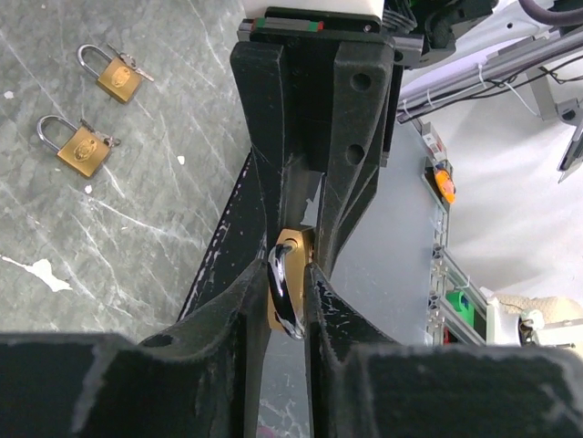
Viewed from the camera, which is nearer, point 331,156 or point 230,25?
point 331,156

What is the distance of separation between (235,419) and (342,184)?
0.398 feet

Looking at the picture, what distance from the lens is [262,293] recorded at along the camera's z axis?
0.128 m

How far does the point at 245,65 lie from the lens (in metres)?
0.161

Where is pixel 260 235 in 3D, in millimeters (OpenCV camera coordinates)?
(-39, 21, 496)

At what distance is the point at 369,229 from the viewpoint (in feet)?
2.253

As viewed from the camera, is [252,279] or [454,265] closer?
[252,279]

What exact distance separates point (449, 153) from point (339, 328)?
1.249 metres

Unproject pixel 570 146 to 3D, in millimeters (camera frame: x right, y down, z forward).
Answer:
(468, -121, 641)

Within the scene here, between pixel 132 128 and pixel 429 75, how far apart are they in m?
0.626

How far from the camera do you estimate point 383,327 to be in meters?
0.661

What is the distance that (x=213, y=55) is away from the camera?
1.658ft

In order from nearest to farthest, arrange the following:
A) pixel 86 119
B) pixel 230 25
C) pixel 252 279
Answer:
pixel 252 279
pixel 86 119
pixel 230 25

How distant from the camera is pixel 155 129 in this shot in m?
0.422

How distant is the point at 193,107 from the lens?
46.5 centimetres

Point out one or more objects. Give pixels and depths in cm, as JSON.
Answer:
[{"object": "desk", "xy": [0, 220], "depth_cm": 30.7}, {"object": "spare padlocks", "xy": [85, 151], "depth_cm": 35.2}]

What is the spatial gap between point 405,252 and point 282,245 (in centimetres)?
63.4

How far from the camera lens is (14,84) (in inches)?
13.12
